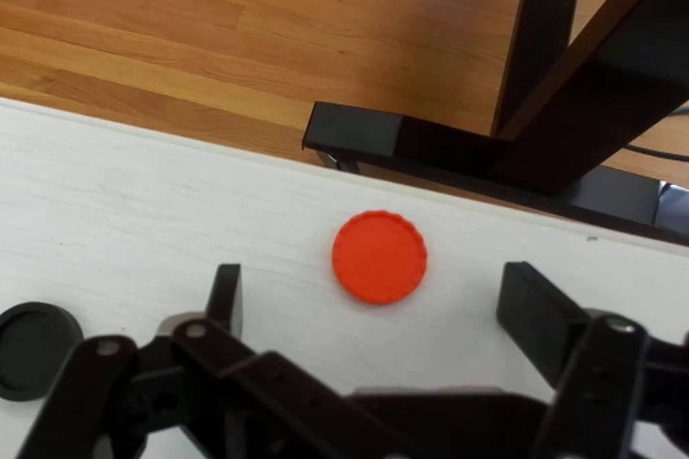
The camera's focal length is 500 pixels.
Q: With y measured upward from the image's bottom edge, is the y of the black disc near x=28, y=351 less than the y of the flat orange-red circle near x=378, y=257?
A: Yes.
Q: After turning this image a quarter turn clockwise, is the flat orange-red circle near x=378, y=257 below or above the black disc near x=28, y=351?
A: Below.
Q: If tape were laid horizontally from the left edge of the picture, which would it reach using less tape, the black disc near x=28, y=351 or the flat orange-red circle near x=378, y=257?
A: The black disc.
